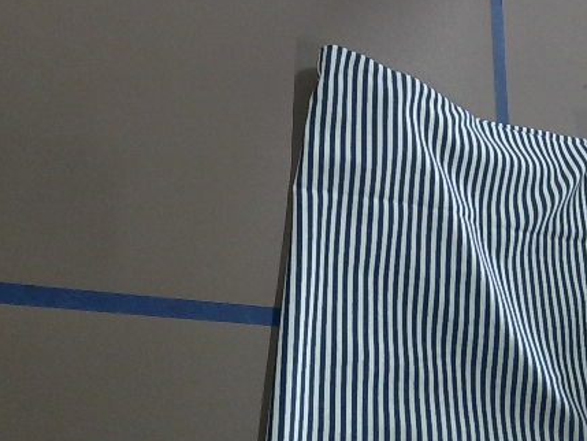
- does the camera sit more than 500 mm from the spot at pixel (x=342, y=248)
(Y/N)
- N
- does the camera sit more than 220 mm from the spot at pixel (x=352, y=351)
(Y/N)
- Y
- does the camera sit more than 900 mm from the spot at pixel (x=314, y=210)
(Y/N)
- N
- does the camera sit more than 200 mm from the spot at pixel (x=8, y=422)
(Y/N)
- Y
- does the camera sit more than 220 mm from the spot at pixel (x=15, y=419)
(Y/N)
- Y
- does the camera sit more than 500 mm from the spot at pixel (x=242, y=189)
(Y/N)
- N
